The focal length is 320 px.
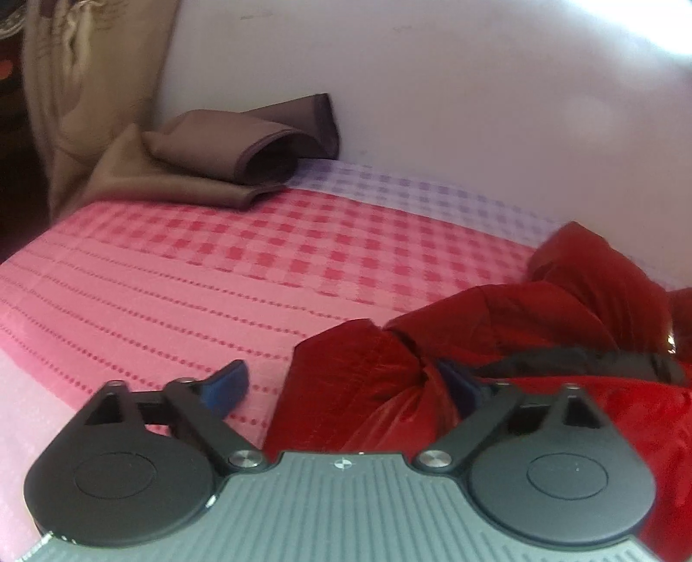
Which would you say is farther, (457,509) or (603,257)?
(603,257)

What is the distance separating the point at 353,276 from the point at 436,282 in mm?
63

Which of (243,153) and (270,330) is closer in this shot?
(270,330)

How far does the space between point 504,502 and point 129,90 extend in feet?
1.993

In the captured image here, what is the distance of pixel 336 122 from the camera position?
386 mm

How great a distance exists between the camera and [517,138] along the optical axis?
32.4cm

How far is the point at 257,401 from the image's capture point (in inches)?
5.59

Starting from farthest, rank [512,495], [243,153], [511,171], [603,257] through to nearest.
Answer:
1. [511,171]
2. [243,153]
3. [603,257]
4. [512,495]

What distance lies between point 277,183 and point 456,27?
0.950 ft

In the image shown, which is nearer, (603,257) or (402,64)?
(603,257)

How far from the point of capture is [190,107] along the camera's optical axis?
0.417 metres

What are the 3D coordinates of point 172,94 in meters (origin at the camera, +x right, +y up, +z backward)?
(-0.290, 0.333, -0.408)

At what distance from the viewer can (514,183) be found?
357 mm

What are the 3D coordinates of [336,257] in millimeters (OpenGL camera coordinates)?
(-6, 26, -242)

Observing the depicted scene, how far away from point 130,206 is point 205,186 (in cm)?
8.5

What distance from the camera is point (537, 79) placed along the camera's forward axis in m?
0.269

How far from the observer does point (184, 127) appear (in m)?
0.331

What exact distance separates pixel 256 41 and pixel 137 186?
263mm

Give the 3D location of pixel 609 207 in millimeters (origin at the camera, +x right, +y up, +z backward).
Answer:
(363, 115, -317)

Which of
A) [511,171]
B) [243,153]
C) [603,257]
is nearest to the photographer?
[603,257]

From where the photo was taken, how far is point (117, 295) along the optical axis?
0.580 ft

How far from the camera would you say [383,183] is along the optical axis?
0.376m

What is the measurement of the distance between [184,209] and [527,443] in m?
0.308
